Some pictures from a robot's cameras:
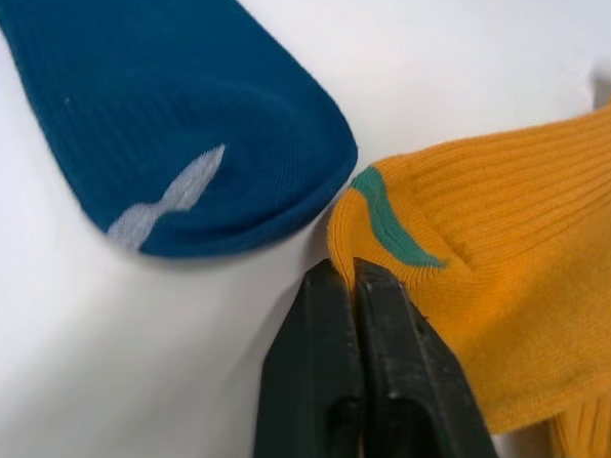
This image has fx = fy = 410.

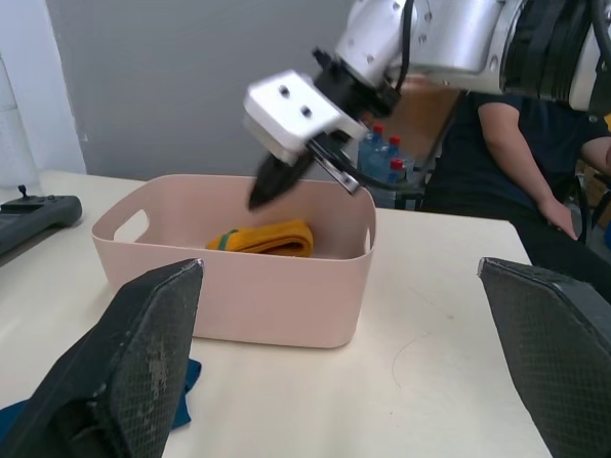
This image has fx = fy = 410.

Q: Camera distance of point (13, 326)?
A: 0.363 m
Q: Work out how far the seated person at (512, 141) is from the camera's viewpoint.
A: 1.020 m
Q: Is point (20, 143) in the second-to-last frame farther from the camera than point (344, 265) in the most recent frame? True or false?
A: false
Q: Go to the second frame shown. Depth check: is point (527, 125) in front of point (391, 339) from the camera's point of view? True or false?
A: false
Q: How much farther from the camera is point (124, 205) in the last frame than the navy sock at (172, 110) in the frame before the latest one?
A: 0.275 m
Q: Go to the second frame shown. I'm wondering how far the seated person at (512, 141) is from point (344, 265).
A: 0.919 m
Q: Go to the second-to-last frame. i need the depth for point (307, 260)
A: 0.101 m
